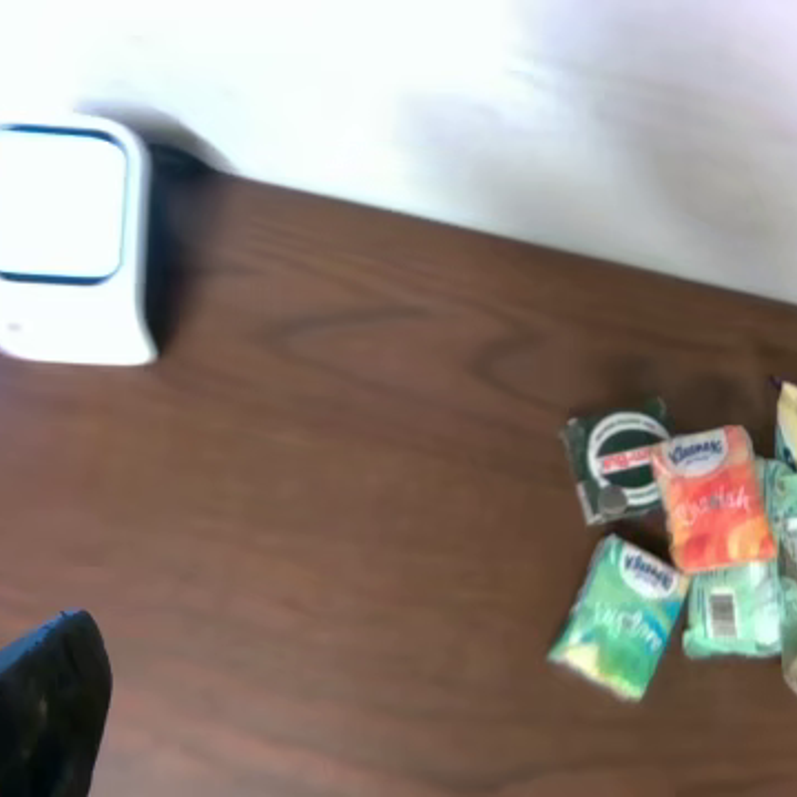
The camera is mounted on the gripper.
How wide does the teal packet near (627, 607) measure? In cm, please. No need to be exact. My estimate is 5 cm.
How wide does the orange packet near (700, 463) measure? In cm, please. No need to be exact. My estimate is 5 cm.
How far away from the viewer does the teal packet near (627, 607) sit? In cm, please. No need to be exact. The camera is 39 cm from the teal packet near (627, 607).
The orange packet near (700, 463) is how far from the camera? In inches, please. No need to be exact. Roughly 16 in.
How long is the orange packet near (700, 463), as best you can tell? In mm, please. My estimate is 72 mm.
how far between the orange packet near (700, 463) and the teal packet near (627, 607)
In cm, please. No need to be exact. Just about 9 cm.
